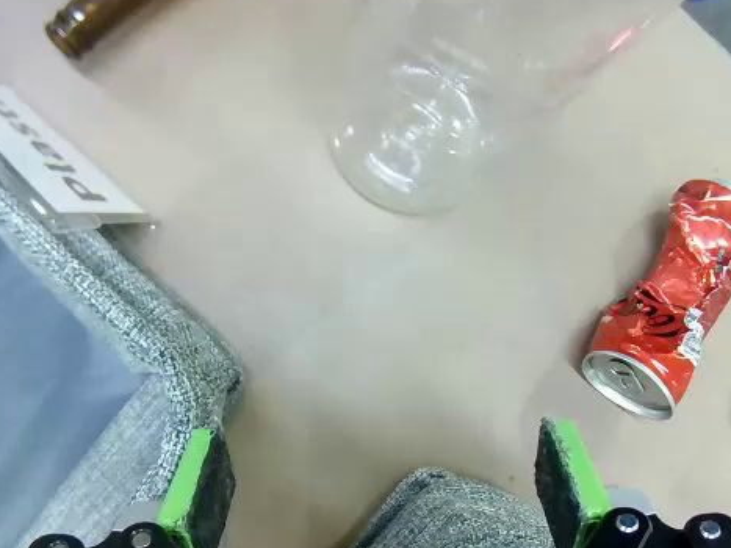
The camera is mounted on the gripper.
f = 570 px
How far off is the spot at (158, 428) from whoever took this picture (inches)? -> 8.8 in or so.
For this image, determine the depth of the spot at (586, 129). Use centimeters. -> Close to 29.0 cm.
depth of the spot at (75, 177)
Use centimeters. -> The camera is 21.8 cm from the spot at (75, 177).
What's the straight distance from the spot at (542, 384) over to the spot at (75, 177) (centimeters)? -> About 23.5 cm.
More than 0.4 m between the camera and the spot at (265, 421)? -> no
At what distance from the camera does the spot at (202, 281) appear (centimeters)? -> 25.2 cm, roughly.
